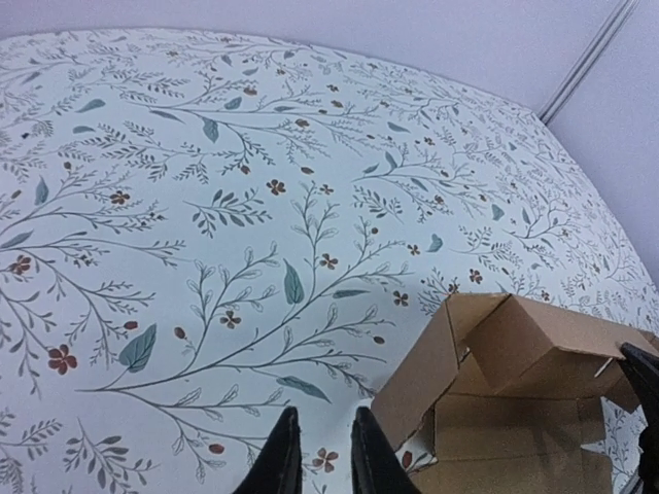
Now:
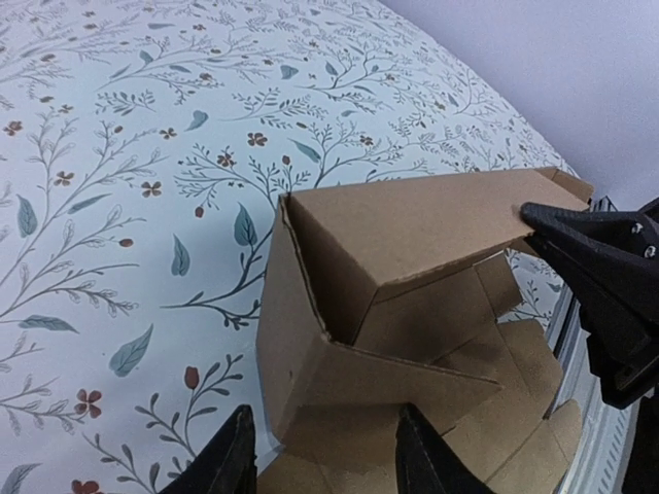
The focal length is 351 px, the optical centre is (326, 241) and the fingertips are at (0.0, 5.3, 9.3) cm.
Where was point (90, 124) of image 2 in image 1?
[350, 215]
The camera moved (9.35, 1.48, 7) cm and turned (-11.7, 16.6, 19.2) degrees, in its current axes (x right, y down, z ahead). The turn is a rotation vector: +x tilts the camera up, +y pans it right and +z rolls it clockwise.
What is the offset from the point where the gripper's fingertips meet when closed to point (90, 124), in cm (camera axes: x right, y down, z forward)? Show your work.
Match in image 1: (350, 215)
Lens distortion: too large to triangulate
Depth ≈ 21.0 cm
Right of the camera ≈ -17.5 cm
Down from the camera ≈ -8.7 cm
From the fingertips = (right, down, depth) - fingertips = (-17.5, -8.7, 21.0) - (0.0, 5.3, 9.3) = (-17.5, -14.0, 11.7) cm
Would closing now pinch that exact spot? no
